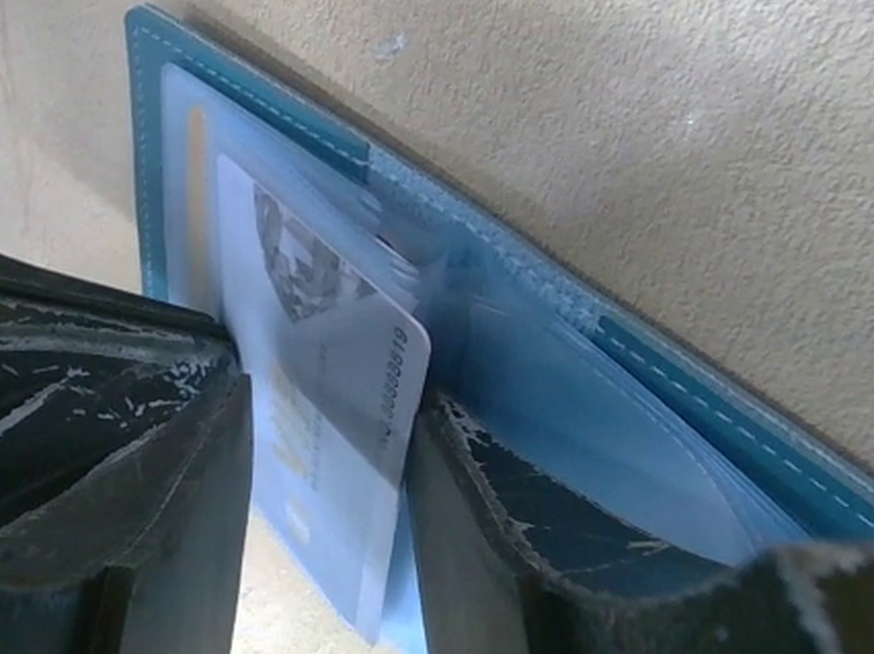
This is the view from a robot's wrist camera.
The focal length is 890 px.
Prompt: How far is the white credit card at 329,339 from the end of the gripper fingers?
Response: 11 mm

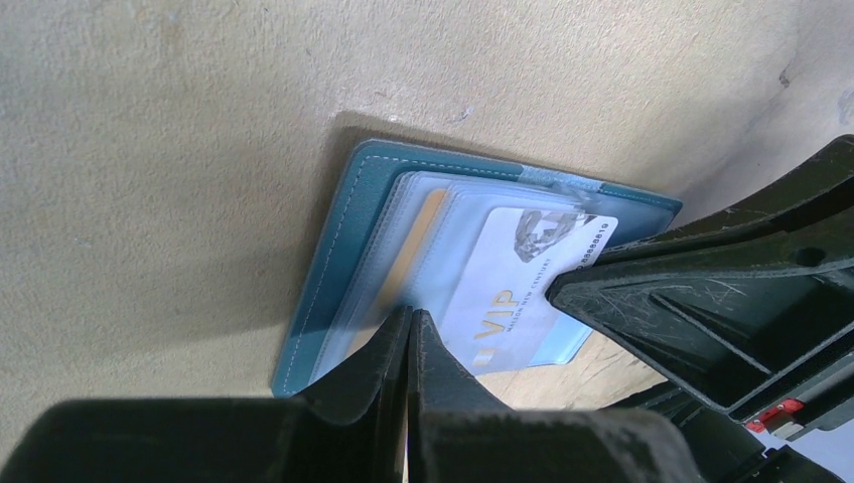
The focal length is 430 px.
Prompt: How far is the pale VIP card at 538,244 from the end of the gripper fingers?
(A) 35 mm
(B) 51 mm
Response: (B)

